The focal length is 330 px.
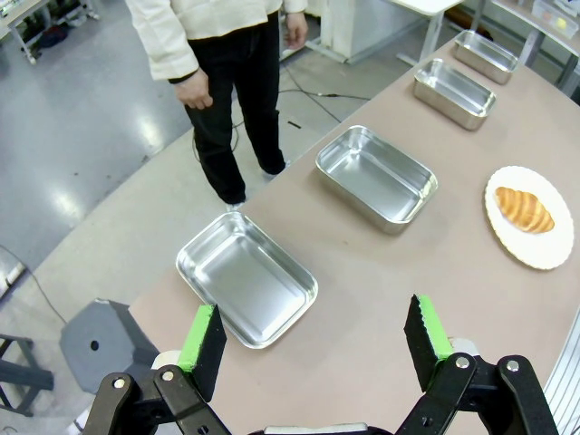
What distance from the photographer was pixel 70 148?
1.83 meters

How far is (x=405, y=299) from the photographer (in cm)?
46.3

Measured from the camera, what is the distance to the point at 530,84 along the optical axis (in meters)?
0.72

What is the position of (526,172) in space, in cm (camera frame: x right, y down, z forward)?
(48.8, -10.3, 55.1)

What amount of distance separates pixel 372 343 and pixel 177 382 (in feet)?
1.31

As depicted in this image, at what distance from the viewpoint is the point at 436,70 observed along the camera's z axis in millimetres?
676

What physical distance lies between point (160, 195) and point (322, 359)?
1.43 metres

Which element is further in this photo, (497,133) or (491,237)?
(497,133)

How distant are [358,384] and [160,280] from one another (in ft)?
1.10

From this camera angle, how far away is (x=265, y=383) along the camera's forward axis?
41.3 cm

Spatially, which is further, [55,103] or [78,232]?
[55,103]

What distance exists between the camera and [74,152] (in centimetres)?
180.4

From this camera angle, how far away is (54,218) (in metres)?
1.58

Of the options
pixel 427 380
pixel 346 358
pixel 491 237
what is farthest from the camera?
pixel 491 237

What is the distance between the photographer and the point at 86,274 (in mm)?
1430

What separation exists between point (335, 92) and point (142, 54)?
64.48 inches

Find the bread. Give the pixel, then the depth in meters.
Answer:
[525,208], 0.481 meters

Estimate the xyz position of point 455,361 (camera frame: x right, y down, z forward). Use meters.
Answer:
(0.052, 0.043, 0.088)
